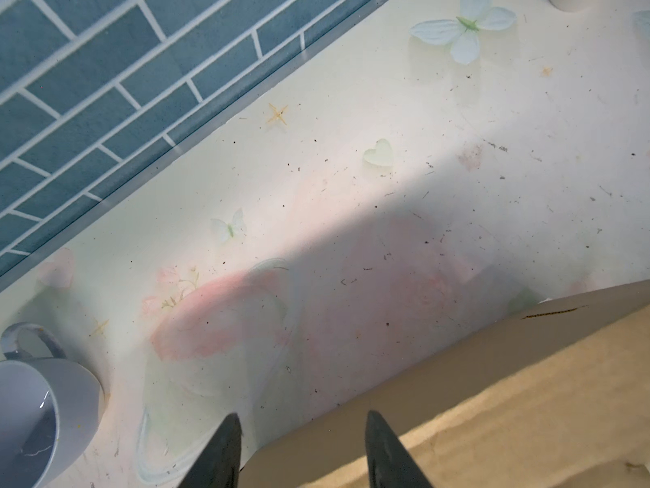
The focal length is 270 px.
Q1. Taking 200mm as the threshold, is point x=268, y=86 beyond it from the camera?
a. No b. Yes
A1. b.

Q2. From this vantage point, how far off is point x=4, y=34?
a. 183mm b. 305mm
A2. a.

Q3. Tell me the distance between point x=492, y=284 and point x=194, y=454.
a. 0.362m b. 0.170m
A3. a.

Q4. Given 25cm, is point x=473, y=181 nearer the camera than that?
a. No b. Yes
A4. a.

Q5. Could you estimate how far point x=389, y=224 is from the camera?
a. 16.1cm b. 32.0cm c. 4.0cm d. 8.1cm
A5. b.

